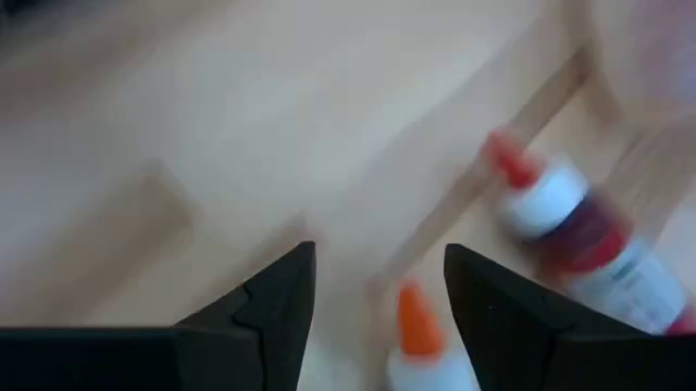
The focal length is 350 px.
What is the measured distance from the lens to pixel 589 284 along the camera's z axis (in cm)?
13.7

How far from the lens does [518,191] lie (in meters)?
0.139

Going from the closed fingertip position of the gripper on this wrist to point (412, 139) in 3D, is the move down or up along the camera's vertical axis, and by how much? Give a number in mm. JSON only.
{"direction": "up", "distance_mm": 43}

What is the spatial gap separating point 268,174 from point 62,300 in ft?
0.230

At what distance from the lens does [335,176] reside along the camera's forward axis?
0.134 m

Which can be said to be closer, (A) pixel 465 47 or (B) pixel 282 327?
(B) pixel 282 327

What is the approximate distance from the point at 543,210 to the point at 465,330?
0.225 ft

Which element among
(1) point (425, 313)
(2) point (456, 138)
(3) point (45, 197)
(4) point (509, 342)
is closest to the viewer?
(4) point (509, 342)

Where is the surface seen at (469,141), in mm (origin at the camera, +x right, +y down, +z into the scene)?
(54, -25, 158)

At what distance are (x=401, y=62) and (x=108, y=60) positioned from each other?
10.9 centimetres

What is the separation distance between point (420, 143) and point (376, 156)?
0.070 ft

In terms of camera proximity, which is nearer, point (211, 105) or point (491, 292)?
point (491, 292)

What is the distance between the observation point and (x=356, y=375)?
12.6 cm

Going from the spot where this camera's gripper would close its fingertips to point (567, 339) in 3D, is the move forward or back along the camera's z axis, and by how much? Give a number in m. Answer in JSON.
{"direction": "back", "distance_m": 0.054}

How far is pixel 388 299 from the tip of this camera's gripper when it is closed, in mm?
32

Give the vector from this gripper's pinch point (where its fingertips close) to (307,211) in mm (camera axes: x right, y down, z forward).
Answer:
(-25, -14, 19)

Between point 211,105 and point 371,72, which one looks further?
point 371,72

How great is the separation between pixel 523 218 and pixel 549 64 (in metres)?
0.096

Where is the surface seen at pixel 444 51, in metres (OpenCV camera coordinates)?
(0.044, -0.067, 0.160)

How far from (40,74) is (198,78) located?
44mm

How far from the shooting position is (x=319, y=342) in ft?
0.403

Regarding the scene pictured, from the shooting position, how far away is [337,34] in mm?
143

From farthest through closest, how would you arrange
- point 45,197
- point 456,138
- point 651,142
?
point 651,142 → point 456,138 → point 45,197

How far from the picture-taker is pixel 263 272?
0.271ft

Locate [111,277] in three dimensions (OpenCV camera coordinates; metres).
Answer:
(-0.071, 0.024, 0.105)

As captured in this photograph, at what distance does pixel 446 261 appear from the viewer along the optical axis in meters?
0.105

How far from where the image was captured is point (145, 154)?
4.45 inches
